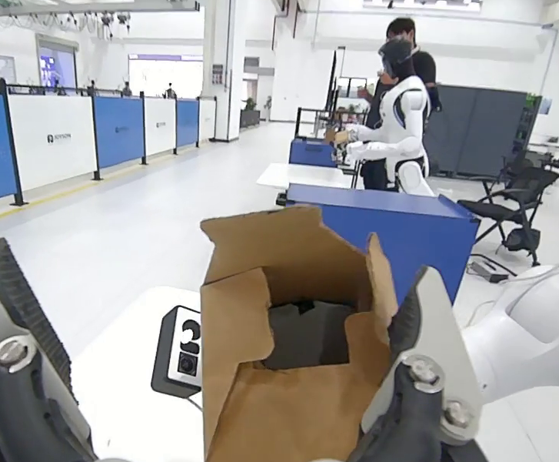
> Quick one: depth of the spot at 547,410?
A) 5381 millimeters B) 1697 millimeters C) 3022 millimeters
B
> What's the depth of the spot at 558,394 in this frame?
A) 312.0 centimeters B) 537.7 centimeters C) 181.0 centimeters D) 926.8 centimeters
C
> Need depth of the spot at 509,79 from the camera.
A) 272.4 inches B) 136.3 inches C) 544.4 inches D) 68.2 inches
A
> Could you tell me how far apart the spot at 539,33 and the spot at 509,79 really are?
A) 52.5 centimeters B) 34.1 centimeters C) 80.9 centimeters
C
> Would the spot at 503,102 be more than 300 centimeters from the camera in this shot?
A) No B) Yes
B
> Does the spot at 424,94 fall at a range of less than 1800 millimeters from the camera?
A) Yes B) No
B
